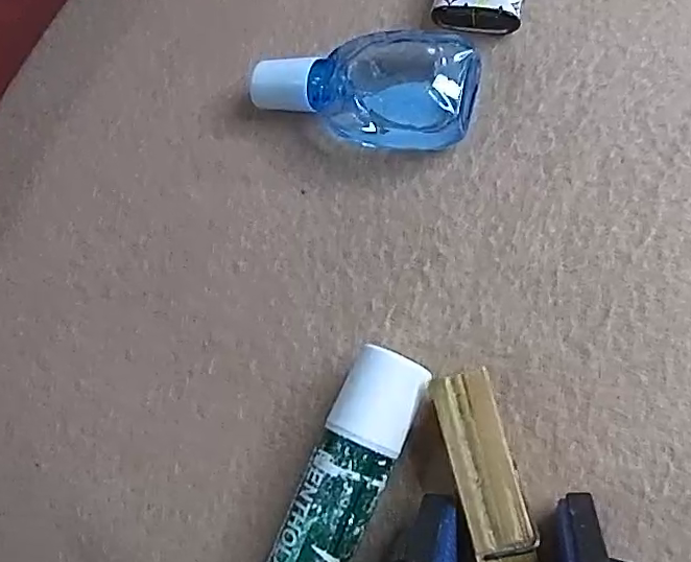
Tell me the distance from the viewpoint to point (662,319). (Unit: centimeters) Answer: 12.4 cm
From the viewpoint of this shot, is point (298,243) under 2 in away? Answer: No
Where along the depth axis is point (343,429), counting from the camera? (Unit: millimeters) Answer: 120 mm
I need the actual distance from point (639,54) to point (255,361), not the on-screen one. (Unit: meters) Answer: 0.120 m
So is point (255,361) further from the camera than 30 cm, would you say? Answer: No
